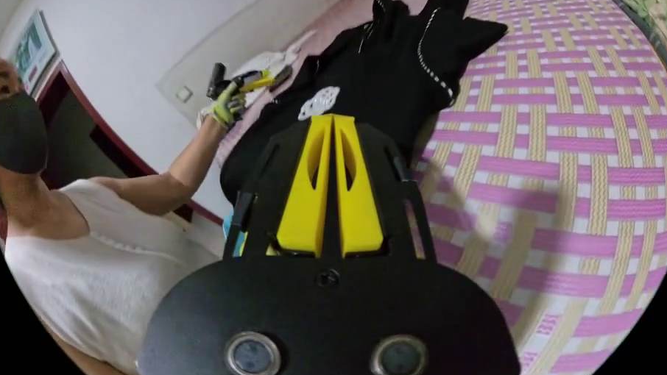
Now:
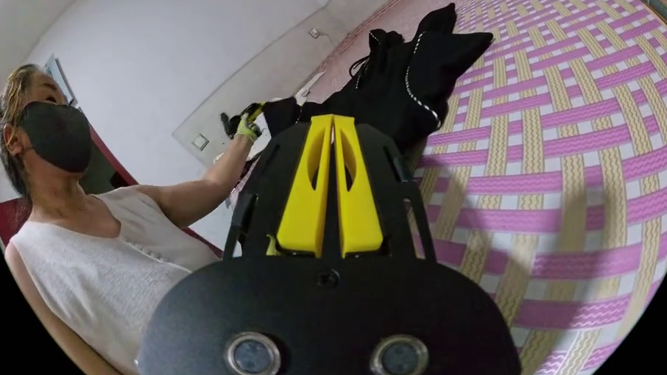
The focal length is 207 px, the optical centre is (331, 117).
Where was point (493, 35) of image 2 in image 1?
[507, 28]
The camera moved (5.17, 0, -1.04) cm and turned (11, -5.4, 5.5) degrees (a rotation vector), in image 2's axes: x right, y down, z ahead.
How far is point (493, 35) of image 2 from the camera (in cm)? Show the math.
Match in image 1: (507, 28)
Lens distortion: too large to triangulate
Estimated depth ≈ 31.1 cm
